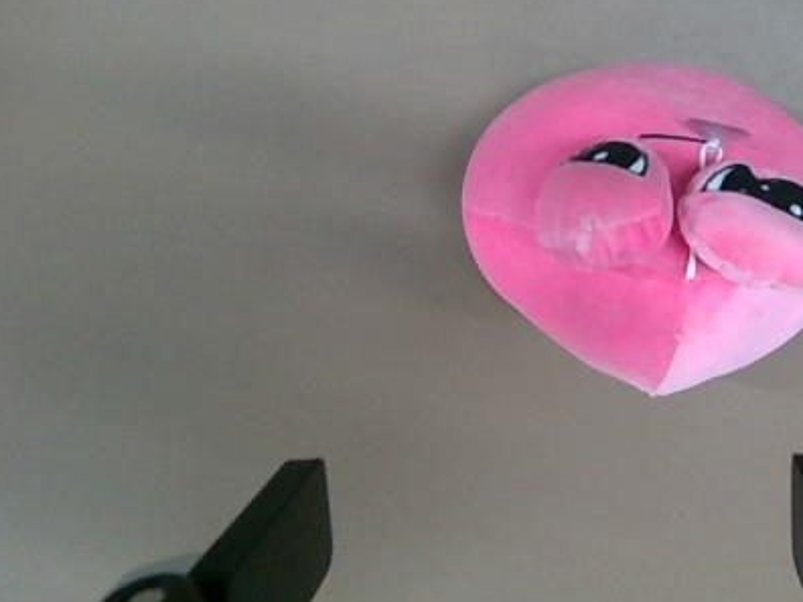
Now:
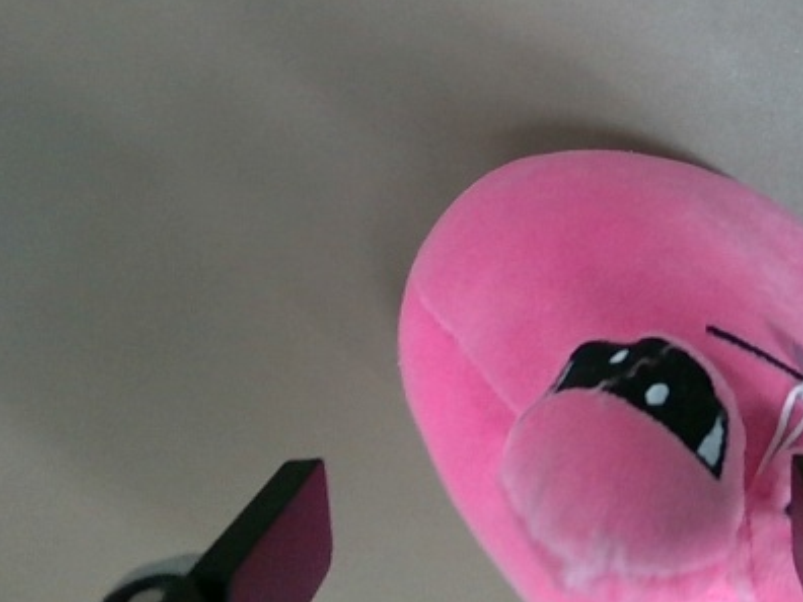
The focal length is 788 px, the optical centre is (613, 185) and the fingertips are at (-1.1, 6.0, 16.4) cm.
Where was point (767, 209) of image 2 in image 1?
[667, 67]
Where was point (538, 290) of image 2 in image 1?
[533, 160]
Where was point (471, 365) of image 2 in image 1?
[513, 224]
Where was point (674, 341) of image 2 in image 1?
[611, 139]
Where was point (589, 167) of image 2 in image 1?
[543, 89]
